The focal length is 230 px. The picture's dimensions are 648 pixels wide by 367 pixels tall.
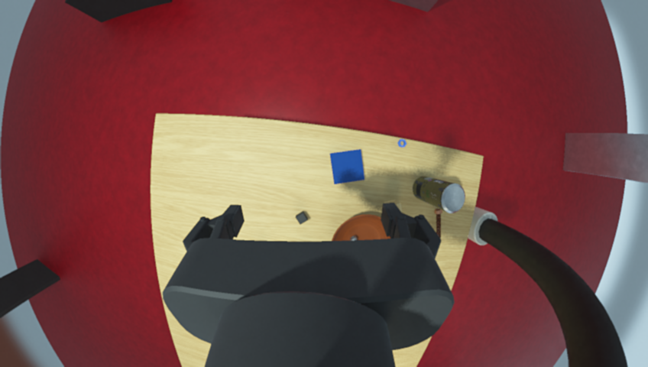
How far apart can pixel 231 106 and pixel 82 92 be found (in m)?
1.30

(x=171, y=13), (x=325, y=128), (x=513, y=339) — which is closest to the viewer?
(x=325, y=128)

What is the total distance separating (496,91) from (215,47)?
1.62m

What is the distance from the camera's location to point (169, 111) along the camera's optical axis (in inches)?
39.73

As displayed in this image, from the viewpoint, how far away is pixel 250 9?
0.96 metres

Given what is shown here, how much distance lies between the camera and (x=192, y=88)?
3.290ft

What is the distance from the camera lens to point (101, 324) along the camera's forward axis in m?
1.17

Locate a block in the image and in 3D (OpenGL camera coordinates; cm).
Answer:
(301, 217), at (-4.6, -6.9, -47.0)

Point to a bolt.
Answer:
(439,221)

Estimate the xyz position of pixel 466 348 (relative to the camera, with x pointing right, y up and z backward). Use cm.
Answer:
(117.6, -135.9, -134.0)

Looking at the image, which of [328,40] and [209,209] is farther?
[328,40]

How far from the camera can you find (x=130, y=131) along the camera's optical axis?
1.00m

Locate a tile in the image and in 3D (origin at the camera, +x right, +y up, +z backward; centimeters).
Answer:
[347, 166], at (4.7, 3.5, -47.2)

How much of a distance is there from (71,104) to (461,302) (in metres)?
3.16

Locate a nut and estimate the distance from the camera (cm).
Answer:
(403, 141), 47.4 cm

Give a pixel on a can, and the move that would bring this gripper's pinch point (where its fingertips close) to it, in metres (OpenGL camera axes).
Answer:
(439,193), offset (0.211, 0.005, -0.195)

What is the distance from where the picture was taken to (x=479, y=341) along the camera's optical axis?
1342 mm

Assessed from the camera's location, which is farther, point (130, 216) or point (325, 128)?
point (130, 216)

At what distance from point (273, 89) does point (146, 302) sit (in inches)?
63.62

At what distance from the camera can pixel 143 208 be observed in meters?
1.07

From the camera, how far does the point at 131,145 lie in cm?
101.6

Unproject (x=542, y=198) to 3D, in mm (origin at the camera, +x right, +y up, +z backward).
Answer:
(1628, -111, -1199)
